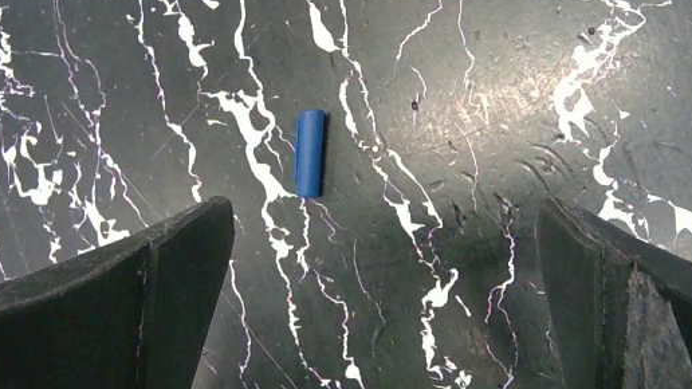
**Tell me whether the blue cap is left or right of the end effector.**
left

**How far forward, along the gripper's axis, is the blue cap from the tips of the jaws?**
7.5 cm

